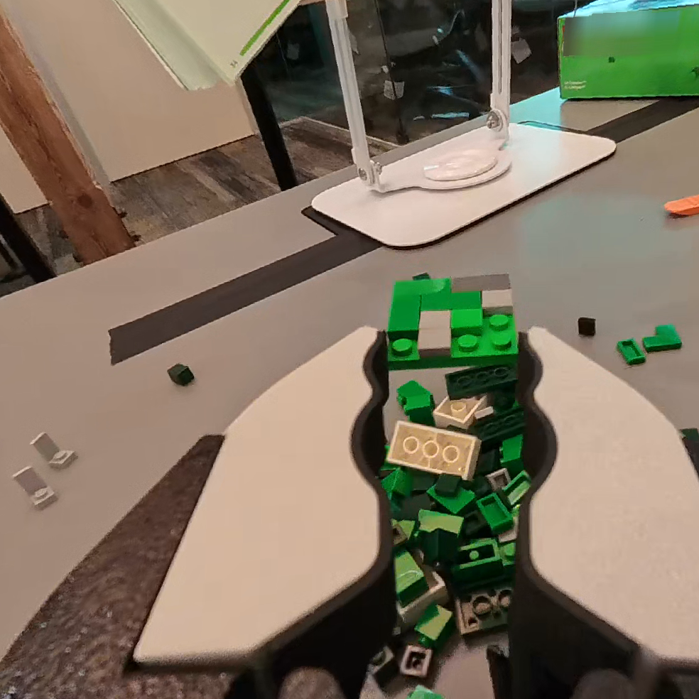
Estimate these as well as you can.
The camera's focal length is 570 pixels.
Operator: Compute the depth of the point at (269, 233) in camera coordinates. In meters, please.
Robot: I'd say 0.486 meters.
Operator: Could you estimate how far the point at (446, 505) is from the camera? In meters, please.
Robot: Estimated at 0.192 meters.
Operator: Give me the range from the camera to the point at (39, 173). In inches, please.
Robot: Its depth is about 88.8 inches.
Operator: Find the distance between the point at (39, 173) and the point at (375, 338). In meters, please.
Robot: Around 2.445 meters.
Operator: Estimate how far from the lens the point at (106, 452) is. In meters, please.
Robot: I'd estimate 0.300 meters.
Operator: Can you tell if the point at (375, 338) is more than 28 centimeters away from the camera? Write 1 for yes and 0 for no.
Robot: 0
